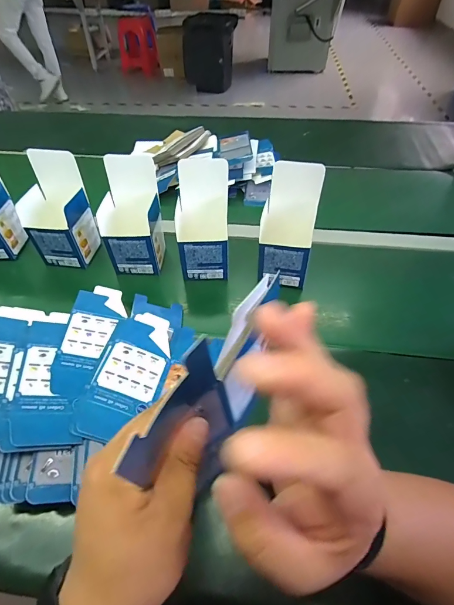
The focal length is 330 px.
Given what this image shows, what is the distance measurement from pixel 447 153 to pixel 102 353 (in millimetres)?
982

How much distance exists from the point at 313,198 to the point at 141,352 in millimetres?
349

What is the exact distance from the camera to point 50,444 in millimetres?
359

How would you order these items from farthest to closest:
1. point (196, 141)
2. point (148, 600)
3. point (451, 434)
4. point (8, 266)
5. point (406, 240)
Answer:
point (196, 141) → point (406, 240) → point (8, 266) → point (451, 434) → point (148, 600)

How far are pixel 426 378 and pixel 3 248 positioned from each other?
29.13 inches

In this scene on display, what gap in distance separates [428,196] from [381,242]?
0.475 ft

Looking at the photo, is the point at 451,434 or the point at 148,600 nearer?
the point at 148,600

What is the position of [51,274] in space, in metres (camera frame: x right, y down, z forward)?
(-0.347, -0.056, 0.648)

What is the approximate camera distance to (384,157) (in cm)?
93.3

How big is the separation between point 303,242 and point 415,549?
15.36 inches

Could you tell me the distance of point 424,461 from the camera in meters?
0.442

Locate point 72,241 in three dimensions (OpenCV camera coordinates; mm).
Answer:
(-272, -108, 576)

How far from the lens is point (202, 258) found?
0.557m

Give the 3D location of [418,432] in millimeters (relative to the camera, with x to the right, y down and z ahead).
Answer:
(261, 177, 447)

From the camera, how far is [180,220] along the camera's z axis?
0.521 metres

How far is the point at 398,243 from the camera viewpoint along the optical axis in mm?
755

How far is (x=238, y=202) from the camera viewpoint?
774 mm

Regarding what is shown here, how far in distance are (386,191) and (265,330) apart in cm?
81.0

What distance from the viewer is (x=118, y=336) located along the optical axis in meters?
0.454

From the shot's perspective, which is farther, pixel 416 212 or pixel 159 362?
pixel 416 212

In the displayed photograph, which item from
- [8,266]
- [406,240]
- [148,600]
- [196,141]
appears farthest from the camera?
[196,141]

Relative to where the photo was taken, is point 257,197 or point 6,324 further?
point 257,197

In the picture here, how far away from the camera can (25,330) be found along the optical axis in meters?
0.431
